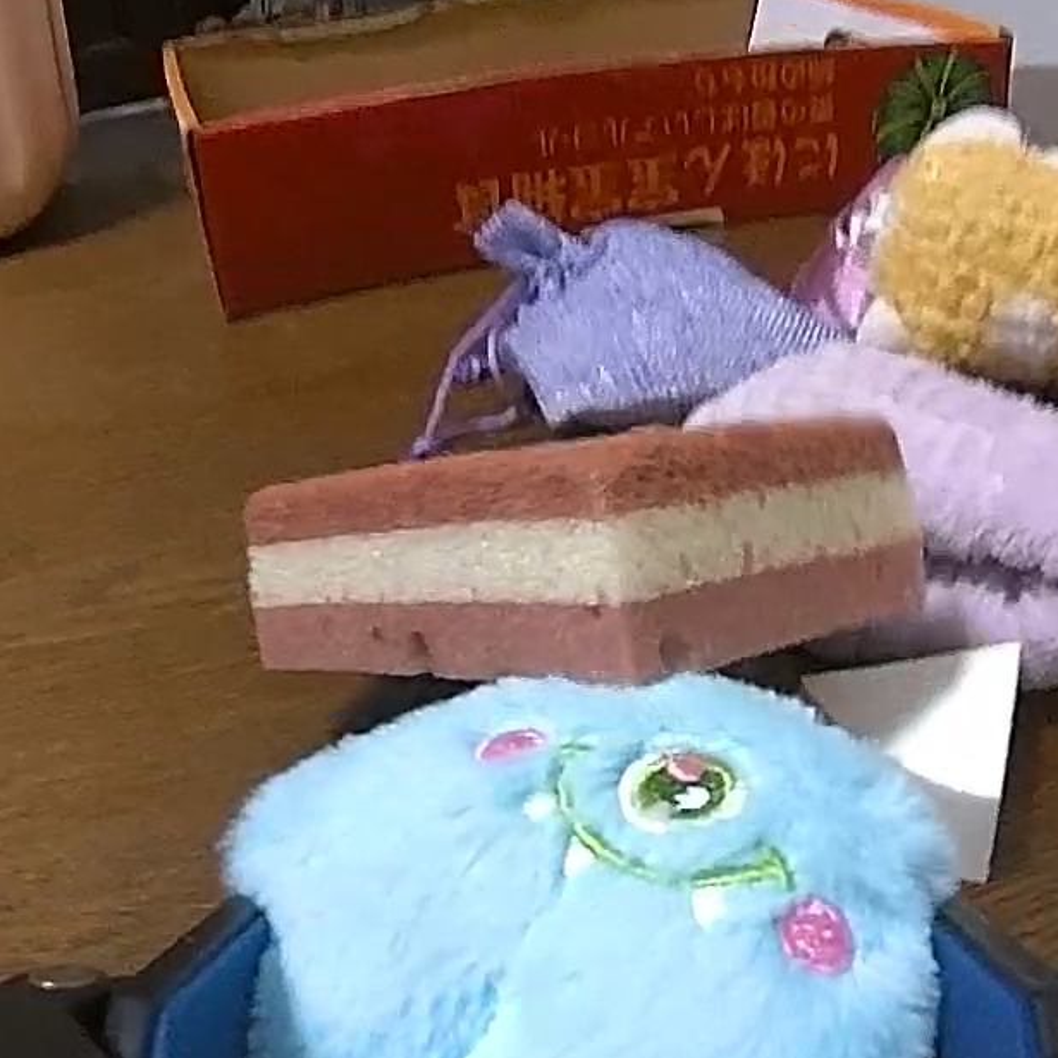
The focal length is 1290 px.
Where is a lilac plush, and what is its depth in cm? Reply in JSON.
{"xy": [1002, 480], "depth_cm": 22.5}
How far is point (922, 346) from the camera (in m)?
0.27
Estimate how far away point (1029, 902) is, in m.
0.20
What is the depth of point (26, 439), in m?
0.36
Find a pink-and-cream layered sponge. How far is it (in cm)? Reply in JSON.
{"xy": [589, 549], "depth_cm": 17.3}
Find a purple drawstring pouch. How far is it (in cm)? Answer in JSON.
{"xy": [640, 326], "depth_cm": 29.7}
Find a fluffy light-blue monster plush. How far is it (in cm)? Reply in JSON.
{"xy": [572, 910], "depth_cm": 12.8}
